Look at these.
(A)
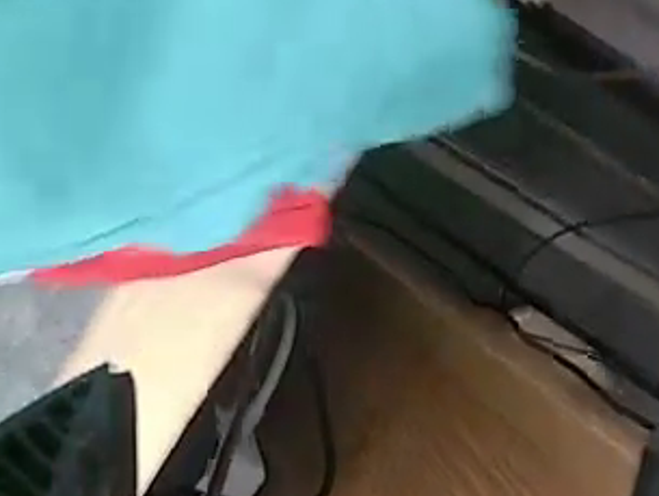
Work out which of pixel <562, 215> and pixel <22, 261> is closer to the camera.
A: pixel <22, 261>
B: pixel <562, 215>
A
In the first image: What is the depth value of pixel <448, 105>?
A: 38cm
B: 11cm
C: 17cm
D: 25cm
D
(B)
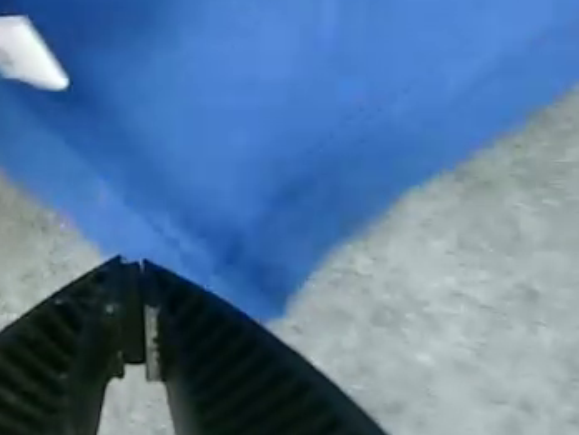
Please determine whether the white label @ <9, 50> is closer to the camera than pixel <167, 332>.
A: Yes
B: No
B
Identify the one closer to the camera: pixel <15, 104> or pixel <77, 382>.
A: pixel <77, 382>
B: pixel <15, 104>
A
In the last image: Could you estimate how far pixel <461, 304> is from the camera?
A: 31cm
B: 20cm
B
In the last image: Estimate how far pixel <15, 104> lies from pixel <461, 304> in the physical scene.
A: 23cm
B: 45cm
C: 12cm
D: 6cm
C
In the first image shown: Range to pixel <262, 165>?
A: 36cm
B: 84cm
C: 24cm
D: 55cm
C
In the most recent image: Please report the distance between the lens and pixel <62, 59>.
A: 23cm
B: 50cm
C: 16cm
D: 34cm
C
